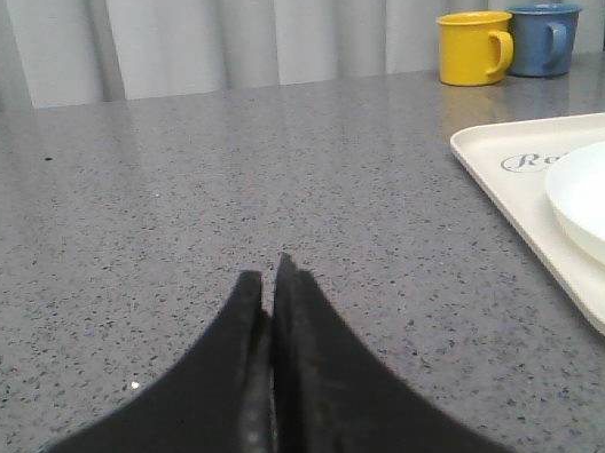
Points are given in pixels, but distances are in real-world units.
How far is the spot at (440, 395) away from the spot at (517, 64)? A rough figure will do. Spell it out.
Fifty-one centimetres
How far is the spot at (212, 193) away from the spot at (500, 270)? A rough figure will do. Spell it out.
Twenty-one centimetres
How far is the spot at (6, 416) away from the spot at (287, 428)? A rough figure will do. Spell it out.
Eighteen centimetres
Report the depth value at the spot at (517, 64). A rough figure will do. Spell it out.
Sixty-two centimetres
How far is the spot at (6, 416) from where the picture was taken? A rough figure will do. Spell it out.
Twenty-two centimetres
